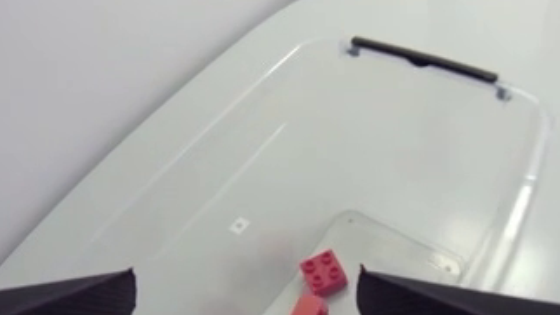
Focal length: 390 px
**is the surface at [63, 93] closer than 93 cm to the camera
(yes/no)**
Yes

**From where the camera is, is the surface at [140, 115] the more distant one compared to the surface at [319, 183]? (yes/no)**
Yes

**What distance is the surface at [470, 258] from the camera at?**
32.0 cm

**what depth is the surface at [174, 127] at**
54.8 cm

**Depth-wise, how much farther is the surface at [174, 148] than the surface at [348, 275]?**
17.7 cm

